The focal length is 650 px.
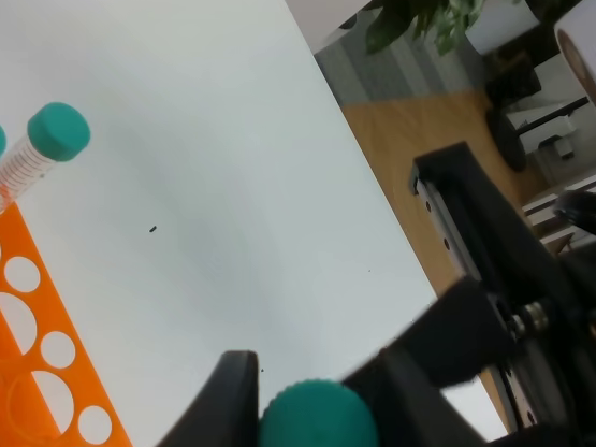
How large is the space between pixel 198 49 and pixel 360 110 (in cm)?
217.5

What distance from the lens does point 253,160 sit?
526 millimetres

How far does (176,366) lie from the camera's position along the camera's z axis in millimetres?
383

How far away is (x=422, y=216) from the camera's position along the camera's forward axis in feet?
8.83

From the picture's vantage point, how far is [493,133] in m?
3.98

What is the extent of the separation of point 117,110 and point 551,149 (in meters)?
4.25

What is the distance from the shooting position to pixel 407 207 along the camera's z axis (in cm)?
261.6

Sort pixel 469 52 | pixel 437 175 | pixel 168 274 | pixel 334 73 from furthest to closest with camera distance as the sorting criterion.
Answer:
pixel 469 52, pixel 334 73, pixel 168 274, pixel 437 175

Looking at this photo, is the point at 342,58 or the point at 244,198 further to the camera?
the point at 342,58

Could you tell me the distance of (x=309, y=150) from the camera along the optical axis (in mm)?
598

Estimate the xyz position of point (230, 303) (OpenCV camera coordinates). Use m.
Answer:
(-0.046, 0.054, 0.439)

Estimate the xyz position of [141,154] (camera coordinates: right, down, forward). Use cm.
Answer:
(-10.3, -4.6, 43.2)

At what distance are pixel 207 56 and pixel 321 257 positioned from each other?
18.9cm

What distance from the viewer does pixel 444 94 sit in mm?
3531

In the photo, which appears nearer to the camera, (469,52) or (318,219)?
(318,219)

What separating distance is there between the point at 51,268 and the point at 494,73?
4.51 metres

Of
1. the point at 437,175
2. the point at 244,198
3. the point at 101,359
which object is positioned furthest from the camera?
the point at 244,198

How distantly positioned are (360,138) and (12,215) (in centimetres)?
232.9

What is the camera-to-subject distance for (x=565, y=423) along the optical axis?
16.9cm

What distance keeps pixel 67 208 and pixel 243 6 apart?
0.32 m

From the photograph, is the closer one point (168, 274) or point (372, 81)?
point (168, 274)

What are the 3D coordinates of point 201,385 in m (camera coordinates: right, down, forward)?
(-0.058, 0.097, 0.391)

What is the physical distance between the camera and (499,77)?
4.41 meters
